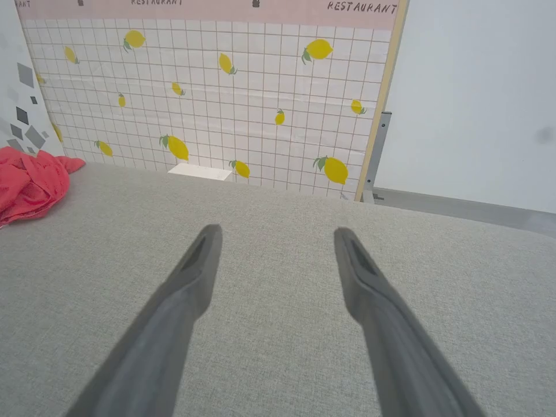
**Question:** How far away does the surface at 223,315 sit from the point where this was shot?
**Answer:** about 27.2 centimeters

**Question:** Is the surface at 425,30 at less than 42 centimeters from the camera?
**Answer:** no

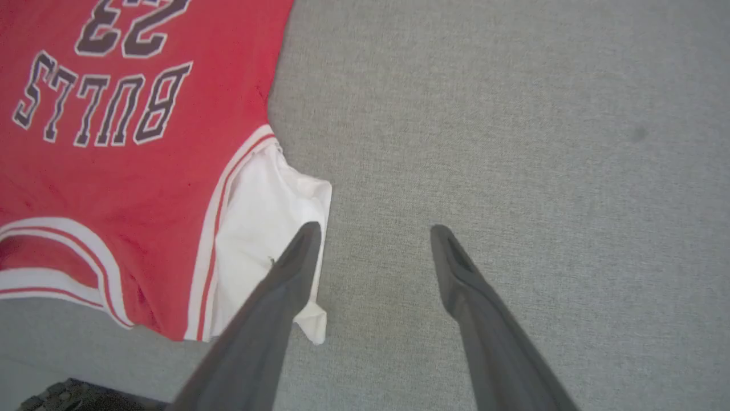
**Question:** How far away does the surface at 63,343 sit from the point where this was shot?
**Answer:** about 21.1 centimeters

**Question:** Is the surface at 486,108 at less than 35 centimeters from the camera?
**Answer:** yes

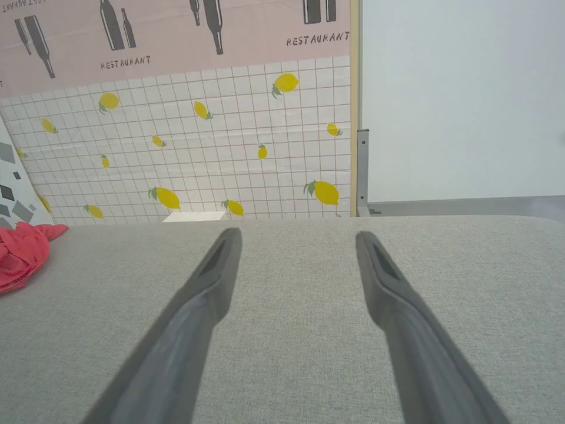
**Question:** How far away does the surface at 467,211 sit from the point where this was shot?
**Answer:** about 112.8 centimeters

**Question:** Is the surface at 227,384 at less than 16 centimeters from the camera?
**Answer:** no

